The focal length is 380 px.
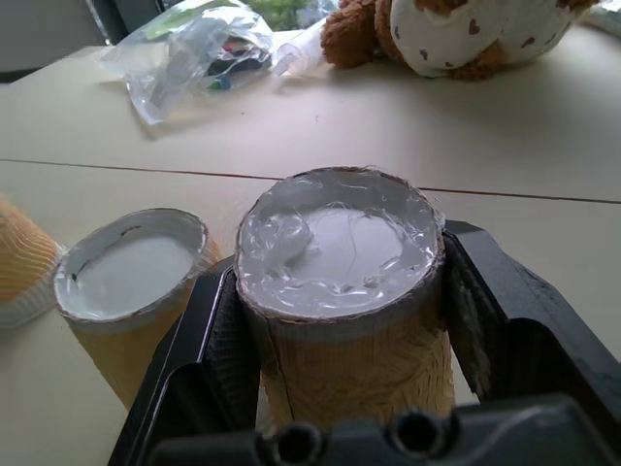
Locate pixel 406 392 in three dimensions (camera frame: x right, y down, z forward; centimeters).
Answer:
(2.2, 3.5, 8.2)

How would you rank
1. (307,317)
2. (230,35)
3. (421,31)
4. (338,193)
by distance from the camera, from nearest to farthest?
(307,317) < (338,193) < (421,31) < (230,35)

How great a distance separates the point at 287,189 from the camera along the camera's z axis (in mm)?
99

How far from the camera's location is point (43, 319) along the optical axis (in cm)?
19.7

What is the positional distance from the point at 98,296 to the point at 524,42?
1.170 feet

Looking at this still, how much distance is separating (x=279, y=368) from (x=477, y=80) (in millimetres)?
347

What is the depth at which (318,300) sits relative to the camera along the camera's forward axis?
73 mm

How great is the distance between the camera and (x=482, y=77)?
34.0 centimetres

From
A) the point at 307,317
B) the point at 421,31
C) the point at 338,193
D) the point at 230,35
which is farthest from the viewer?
the point at 230,35

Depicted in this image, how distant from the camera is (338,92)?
38.6 cm

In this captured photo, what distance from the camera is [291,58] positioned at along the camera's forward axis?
431 mm

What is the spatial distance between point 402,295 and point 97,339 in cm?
8.5

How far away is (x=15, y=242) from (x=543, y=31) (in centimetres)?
40.4

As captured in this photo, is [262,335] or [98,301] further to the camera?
[98,301]

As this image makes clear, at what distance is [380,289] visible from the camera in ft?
0.240

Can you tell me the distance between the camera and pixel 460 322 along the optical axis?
74 millimetres

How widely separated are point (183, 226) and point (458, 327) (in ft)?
0.288

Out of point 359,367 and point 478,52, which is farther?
point 478,52

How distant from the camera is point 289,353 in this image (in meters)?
0.076

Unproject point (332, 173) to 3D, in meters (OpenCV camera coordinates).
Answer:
(0.007, -0.016, 0.101)

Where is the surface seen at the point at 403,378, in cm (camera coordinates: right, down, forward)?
(2.1, 3.1, 8.0)

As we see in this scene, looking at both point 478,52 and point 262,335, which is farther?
point 478,52

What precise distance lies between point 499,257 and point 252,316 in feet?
0.158
